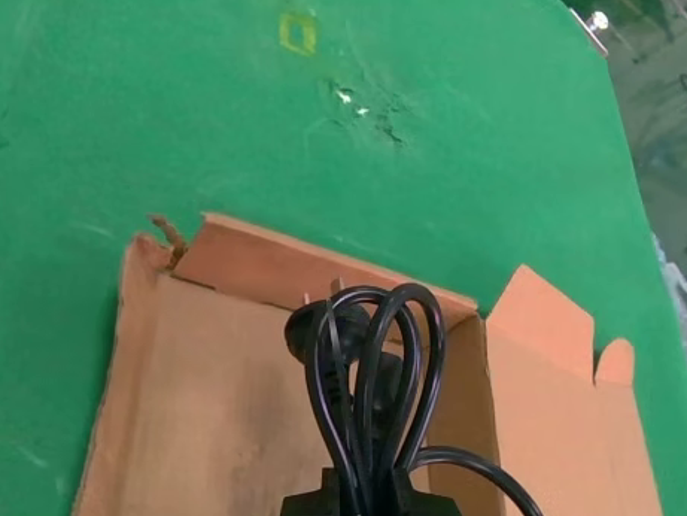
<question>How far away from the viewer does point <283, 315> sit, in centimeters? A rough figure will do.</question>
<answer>About 34 centimeters</answer>
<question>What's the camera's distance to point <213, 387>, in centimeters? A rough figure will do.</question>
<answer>About 30 centimeters</answer>
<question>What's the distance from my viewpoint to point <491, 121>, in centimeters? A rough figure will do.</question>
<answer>About 56 centimeters</answer>
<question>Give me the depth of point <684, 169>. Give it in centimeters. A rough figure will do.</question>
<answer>About 297 centimeters</answer>
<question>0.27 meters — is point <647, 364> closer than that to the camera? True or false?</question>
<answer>False</answer>
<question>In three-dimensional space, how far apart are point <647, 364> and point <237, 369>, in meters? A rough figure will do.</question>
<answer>About 0.40 meters</answer>
